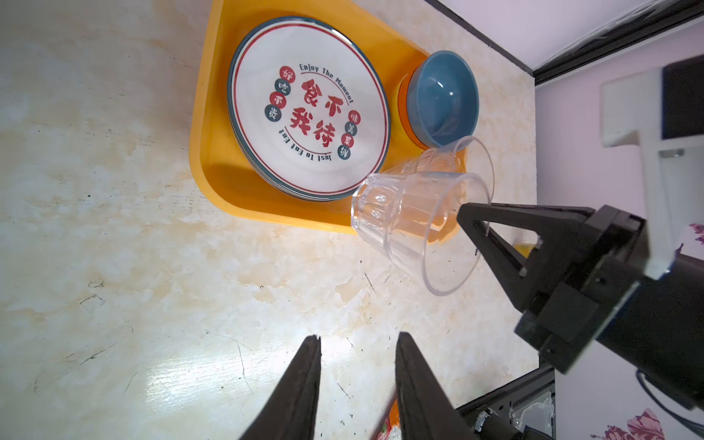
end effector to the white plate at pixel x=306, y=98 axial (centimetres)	26
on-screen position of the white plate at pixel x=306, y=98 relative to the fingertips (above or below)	above
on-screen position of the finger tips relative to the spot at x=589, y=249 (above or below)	below
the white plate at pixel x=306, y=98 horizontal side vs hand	left
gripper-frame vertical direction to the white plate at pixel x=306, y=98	up
